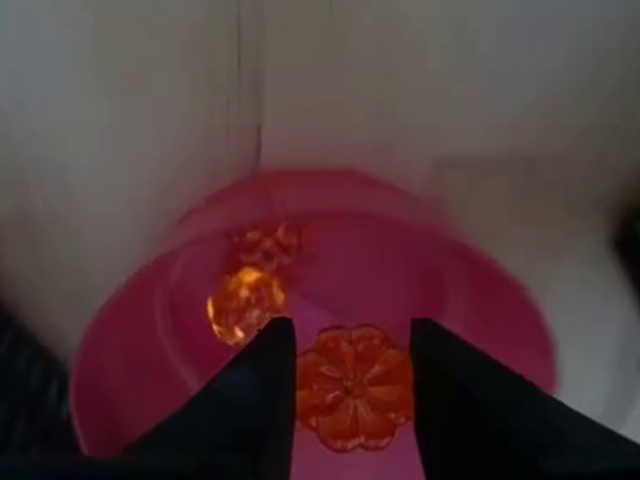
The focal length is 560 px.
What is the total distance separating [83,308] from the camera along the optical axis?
0.170 metres

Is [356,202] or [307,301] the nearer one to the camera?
[356,202]

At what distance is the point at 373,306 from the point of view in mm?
163

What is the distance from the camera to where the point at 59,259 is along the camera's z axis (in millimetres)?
160

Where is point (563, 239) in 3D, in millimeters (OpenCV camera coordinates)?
(73, 0, 173)

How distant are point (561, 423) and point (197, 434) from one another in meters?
0.042

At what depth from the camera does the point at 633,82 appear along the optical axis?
14.9cm

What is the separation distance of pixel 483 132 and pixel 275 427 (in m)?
0.106

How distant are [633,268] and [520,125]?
0.048 metres

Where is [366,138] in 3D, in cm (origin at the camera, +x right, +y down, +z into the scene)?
(1.2, -2.7, 15.0)

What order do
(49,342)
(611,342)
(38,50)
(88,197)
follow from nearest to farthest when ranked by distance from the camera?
1. (38,50)
2. (88,197)
3. (49,342)
4. (611,342)

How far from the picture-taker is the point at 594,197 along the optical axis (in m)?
0.166

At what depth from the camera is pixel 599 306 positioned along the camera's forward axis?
0.188 m

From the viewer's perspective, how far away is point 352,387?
0.097 m

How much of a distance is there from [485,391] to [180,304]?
10.1cm

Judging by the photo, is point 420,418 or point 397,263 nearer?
point 420,418

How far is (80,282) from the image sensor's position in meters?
0.164

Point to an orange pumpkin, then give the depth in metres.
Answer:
[352,389], 0.097 metres
